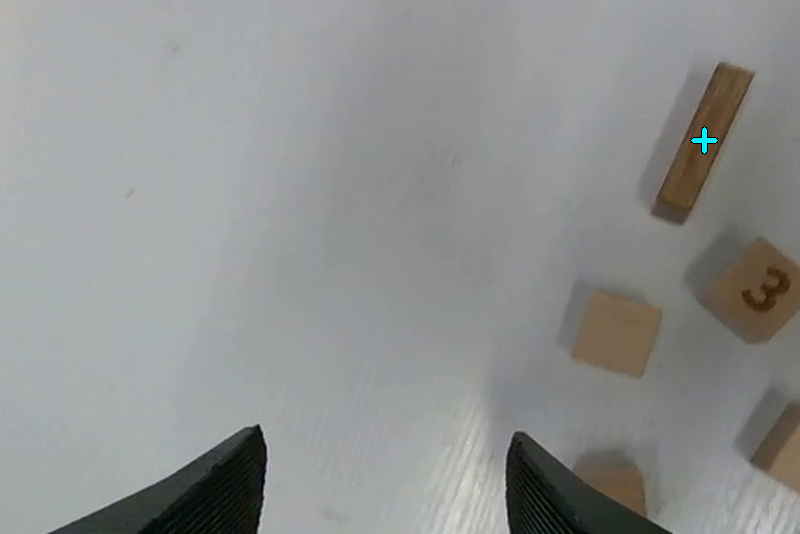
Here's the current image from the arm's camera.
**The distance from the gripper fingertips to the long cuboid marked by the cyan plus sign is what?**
202 millimeters

